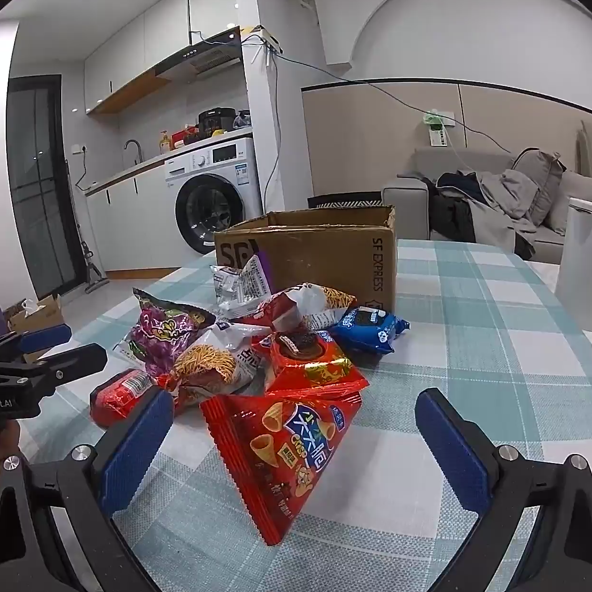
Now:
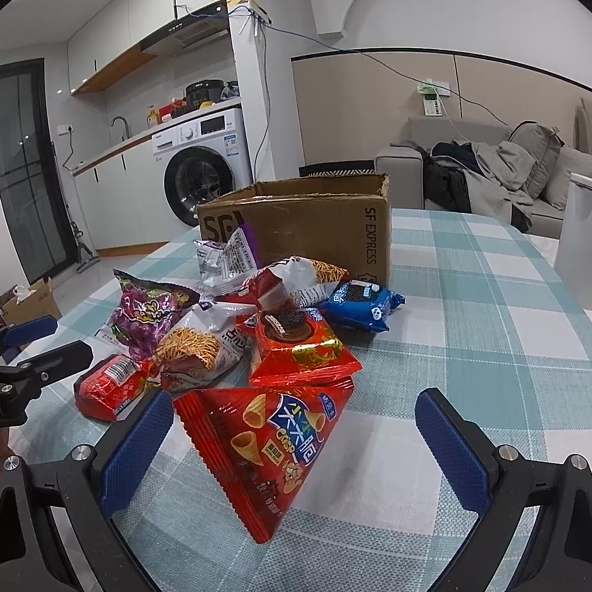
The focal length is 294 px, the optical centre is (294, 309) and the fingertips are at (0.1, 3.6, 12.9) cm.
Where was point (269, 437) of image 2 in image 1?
[284, 441]
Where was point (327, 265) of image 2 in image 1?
[337, 291]
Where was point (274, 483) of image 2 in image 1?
[287, 485]
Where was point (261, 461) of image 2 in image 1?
[276, 463]
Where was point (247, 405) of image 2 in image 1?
[265, 410]
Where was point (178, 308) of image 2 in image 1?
[194, 328]
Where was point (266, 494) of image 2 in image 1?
[279, 496]
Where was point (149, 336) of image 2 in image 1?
[166, 353]
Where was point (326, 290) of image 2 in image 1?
[336, 315]
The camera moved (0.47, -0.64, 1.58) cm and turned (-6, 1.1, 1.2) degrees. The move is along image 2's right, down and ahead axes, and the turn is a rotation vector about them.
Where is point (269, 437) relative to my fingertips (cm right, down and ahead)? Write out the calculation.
Same point in image 1: (284, 441)
Lens distortion: small
Corrected for the turn = (284, 441) rotated by (6, -1.1, -1.2) degrees = (281, 406)
Parallax in y = 406 - 437 = -31 px
Pixels from centre = 406 - 309 = 97 px
Depth = (focal length * move down - pixels from centre * move ahead) / parallax = (294 * (-0.64) - 97 * 1.58) / (-31) = (-188.16 - 153.26) / (-31) = -341.42 / (-31) = 11.0 cm
Right of the camera: about -1.0 cm
Down from the camera: about 5.2 cm
From the fingertips = (right, down, depth) - fingertips = (-1.0, 5.2, 11.0) - (0.1, 3.6, 12.9) = (-1.1, 1.6, -1.9) cm
Between the fingers? yes
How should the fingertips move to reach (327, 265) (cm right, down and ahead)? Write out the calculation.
Same point in image 1: (337, 291)
Lens distortion: small
Corrected for the turn = (337, 291) rotated by (6, -1.1, -1.2) degrees = (331, 259)
Parallax in y = 259 - 265 = -6 px, too small to triangulate
Estimated depth: about 24.6 cm
Right of the camera = (x - centre x) * depth / focal length = (327 - 294) * 24.6 / 294 = 2.8 cm
Down from the camera = (y - centre y) * depth / focal length = (265 - 309) * 24.6 / 294 = -3.7 cm
From the fingertips = (right, down, depth) - fingertips = (2.8, -3.7, 24.6) - (0.1, 3.6, 12.9) = (2.7, -7.3, 11.7) cm
Between the fingers? no
